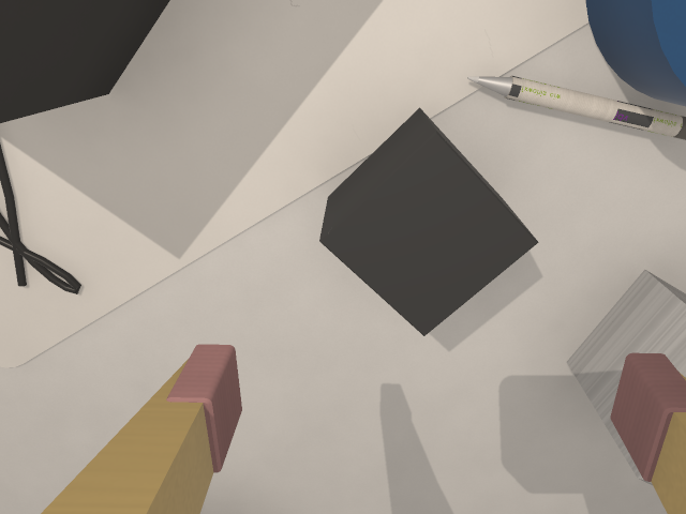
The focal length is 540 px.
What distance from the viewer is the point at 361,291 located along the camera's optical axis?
242 mm

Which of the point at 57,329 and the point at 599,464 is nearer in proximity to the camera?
the point at 57,329

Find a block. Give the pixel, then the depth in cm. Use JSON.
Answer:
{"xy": [422, 225], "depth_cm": 17.3}

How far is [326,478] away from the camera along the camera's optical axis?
286 mm

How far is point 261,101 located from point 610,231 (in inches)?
6.17

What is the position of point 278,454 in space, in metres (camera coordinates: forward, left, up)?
(0.281, 0.033, -0.102)

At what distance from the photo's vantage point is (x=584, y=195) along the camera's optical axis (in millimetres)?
221

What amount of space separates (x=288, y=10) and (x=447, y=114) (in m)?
0.070

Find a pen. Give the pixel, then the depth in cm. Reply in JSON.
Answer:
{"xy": [593, 106], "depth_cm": 19.7}

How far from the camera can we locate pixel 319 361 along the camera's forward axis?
0.844 ft

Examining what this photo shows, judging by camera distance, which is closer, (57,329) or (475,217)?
(475,217)

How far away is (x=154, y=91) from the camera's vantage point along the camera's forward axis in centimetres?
20.9

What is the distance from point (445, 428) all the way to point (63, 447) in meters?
0.193

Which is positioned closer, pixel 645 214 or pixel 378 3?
pixel 378 3

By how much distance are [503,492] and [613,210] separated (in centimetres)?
16.5

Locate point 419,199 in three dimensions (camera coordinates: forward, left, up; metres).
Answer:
(0.169, -0.025, 0.018)

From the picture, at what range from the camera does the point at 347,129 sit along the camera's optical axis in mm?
212

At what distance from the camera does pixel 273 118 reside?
0.212 m

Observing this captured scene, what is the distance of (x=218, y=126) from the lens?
8.42 inches
